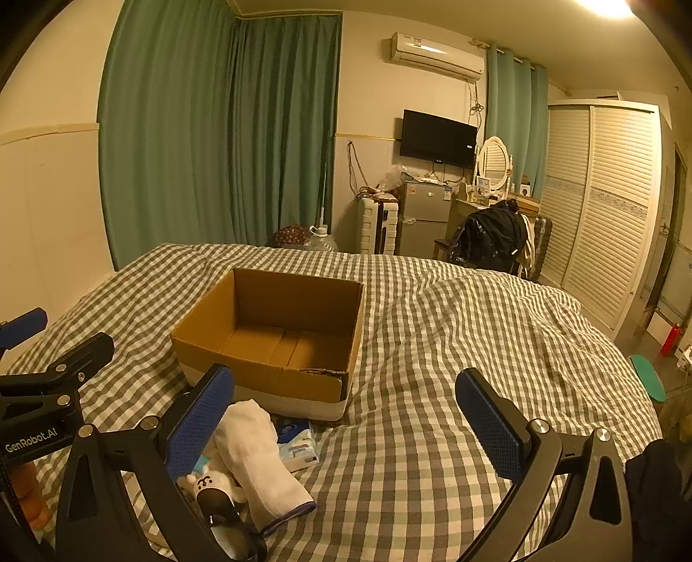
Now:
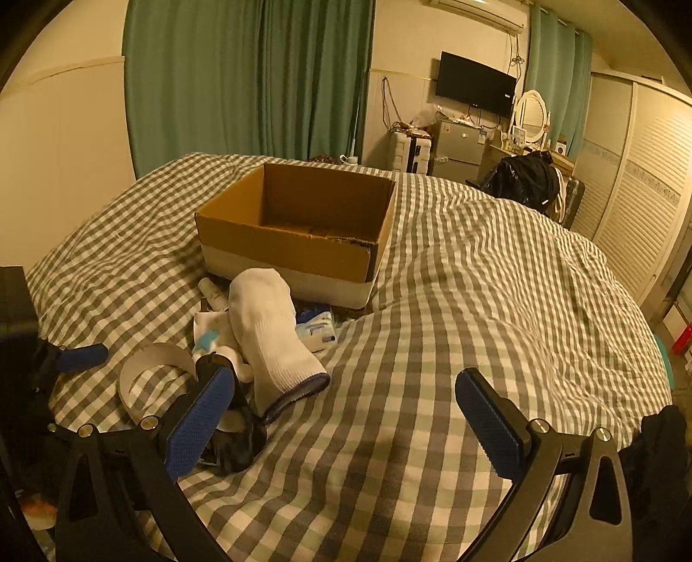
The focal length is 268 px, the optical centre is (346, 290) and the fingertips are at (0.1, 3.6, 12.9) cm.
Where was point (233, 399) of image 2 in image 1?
[231, 518]
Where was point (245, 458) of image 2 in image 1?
out of view
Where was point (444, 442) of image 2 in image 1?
[416, 555]
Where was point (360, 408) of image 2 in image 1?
[345, 532]
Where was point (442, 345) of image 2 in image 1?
[413, 471]
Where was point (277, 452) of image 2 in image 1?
out of view
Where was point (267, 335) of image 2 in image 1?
[254, 468]
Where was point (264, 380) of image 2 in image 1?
[257, 505]
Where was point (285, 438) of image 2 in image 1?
[284, 554]
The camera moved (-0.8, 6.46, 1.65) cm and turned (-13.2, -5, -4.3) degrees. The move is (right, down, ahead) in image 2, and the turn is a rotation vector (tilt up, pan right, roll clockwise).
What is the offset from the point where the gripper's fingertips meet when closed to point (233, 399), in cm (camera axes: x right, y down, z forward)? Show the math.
Same point in image 1: (231, 518)
Lens distortion: too large to triangulate
Depth ≈ 15.2 cm
Right of the camera ≈ -7.3 cm
Down from the camera ≈ 7.1 cm
Offset = (right, down, depth) - fingertips = (-7.3, 7.1, 15.2) - (0.1, 3.6, 12.9) = (-7.4, 3.5, 2.3) cm
Is that point where the fingertips would close? no
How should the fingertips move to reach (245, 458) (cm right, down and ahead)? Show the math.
Same point in image 1: out of view, so can't triangulate
Depth ≈ 13.3 cm
Right of the camera ≈ -6.3 cm
Down from the camera ≈ 10.3 cm
Offset = (right, down, depth) - fingertips = (-6.3, 10.3, 13.3) - (0.1, 3.6, 12.9) = (-6.4, 6.7, 0.4) cm
Is that point where the fingertips would close? no
